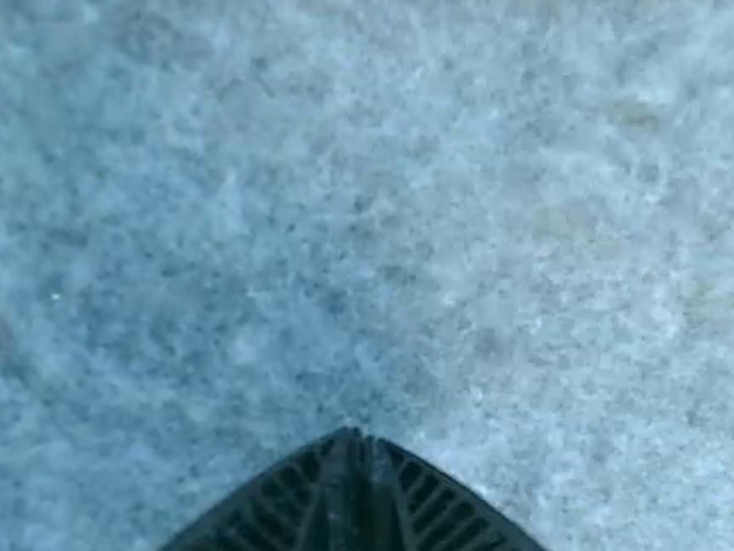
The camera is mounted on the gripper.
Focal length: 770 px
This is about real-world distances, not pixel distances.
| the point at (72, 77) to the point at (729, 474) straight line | 0.127 m |
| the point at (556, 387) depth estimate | 0.128 m |
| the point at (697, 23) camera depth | 0.132 m |
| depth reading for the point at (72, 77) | 0.127 m |
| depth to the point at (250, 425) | 0.125 m |
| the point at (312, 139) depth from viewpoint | 0.128 m |
